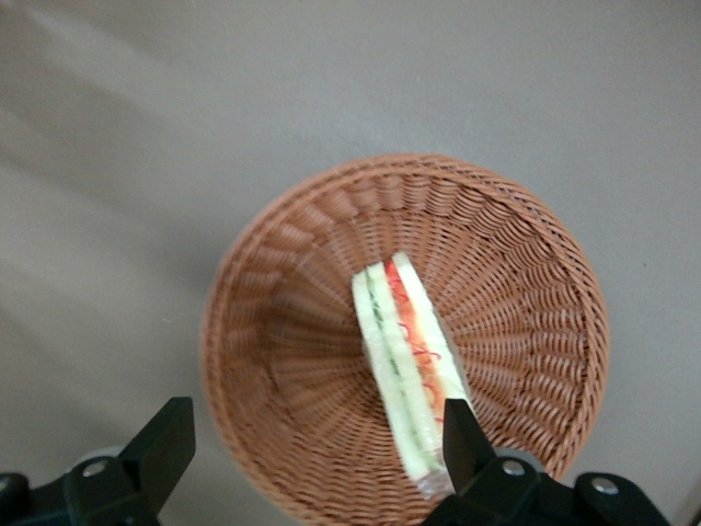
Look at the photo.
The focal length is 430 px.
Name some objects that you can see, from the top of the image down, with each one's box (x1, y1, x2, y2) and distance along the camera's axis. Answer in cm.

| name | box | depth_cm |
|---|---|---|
| brown wicker basket | [203, 155, 608, 525] | 35.2 |
| wrapped sandwich | [352, 253, 470, 496] | 26.6 |

